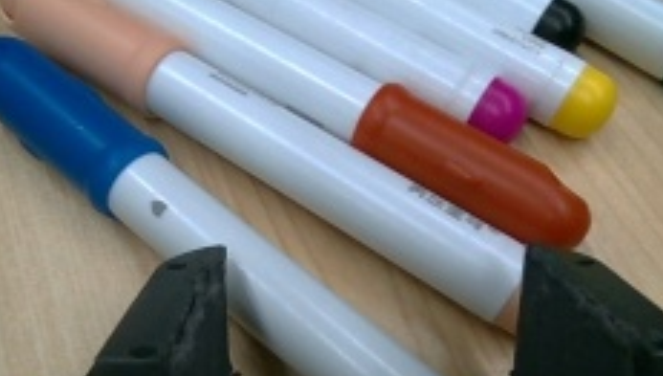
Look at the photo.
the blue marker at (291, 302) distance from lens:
10 cm
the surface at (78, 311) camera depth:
11 cm
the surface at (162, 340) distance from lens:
7 cm
